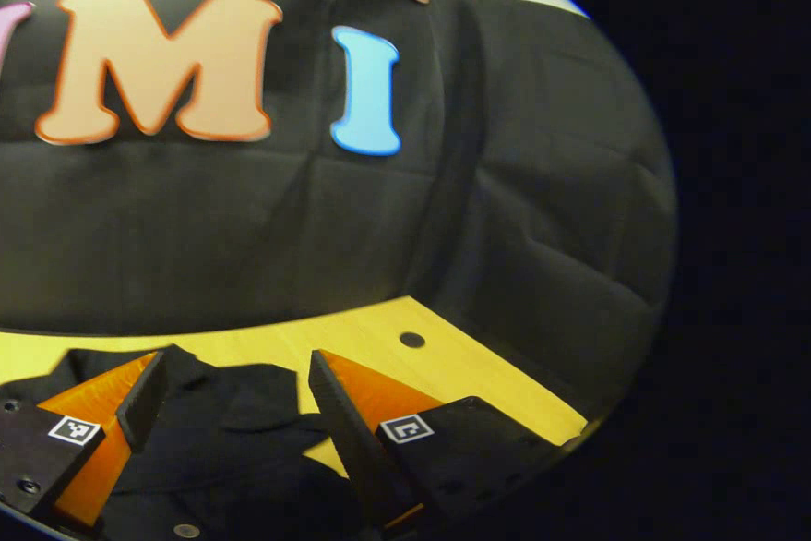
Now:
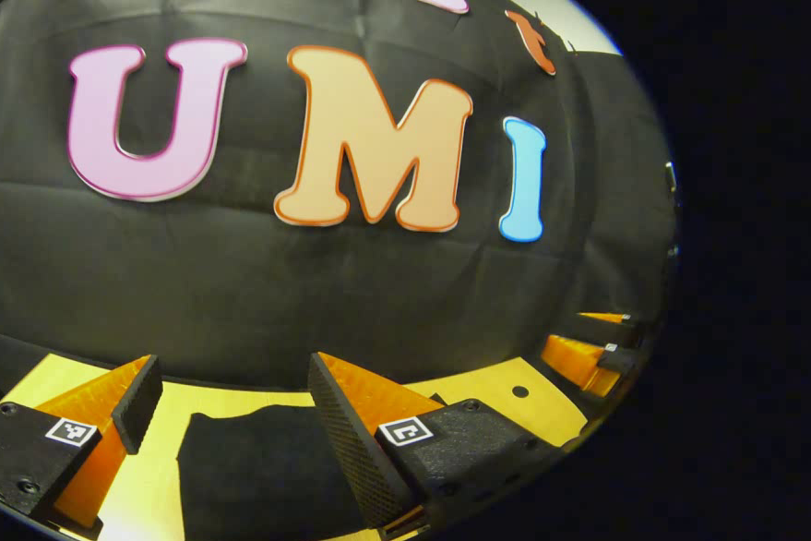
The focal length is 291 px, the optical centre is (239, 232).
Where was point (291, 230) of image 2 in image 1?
[64, 153]
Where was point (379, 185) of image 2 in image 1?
[151, 94]
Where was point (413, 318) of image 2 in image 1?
[228, 241]
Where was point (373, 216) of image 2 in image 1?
[148, 127]
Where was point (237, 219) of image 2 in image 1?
[13, 152]
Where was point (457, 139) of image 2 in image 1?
[256, 44]
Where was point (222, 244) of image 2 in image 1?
[4, 179]
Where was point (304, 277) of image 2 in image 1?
[78, 201]
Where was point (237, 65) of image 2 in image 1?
[23, 19]
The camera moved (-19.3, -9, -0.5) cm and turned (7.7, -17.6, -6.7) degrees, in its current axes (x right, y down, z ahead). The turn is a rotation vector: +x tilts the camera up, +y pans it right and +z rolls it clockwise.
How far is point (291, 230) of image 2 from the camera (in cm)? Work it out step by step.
Same point in image 1: (64, 153)
Lens distortion: too large to triangulate
Depth by eye: about 40.7 cm
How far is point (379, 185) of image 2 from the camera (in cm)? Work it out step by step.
Same point in image 1: (151, 94)
Lens distortion: too large to triangulate
Depth by eye: about 38.8 cm
